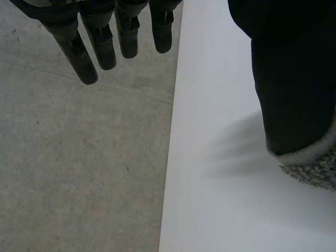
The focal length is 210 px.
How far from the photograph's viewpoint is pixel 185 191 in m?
0.41

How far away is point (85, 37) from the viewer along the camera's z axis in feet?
1.82

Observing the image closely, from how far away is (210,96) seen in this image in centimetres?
38.6

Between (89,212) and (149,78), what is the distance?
0.38 m

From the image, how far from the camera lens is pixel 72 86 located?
510mm

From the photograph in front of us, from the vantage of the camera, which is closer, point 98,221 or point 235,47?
point 235,47

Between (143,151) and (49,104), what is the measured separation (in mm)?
249

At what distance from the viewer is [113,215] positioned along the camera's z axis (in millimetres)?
466

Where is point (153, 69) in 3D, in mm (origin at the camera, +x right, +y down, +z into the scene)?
(-44, -170, 607)

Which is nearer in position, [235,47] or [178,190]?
[235,47]

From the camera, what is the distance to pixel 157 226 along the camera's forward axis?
1.614 feet

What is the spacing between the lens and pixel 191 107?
0.46 m

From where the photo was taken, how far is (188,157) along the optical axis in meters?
0.43

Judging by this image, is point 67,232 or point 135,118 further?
point 135,118

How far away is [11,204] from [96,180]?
0.534ft

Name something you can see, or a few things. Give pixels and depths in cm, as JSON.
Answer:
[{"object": "grey floor", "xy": [79, 157], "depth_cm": 47.2}]

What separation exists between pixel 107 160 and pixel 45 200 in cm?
14.7

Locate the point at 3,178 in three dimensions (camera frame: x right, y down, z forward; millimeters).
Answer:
(-333, 102, 412)
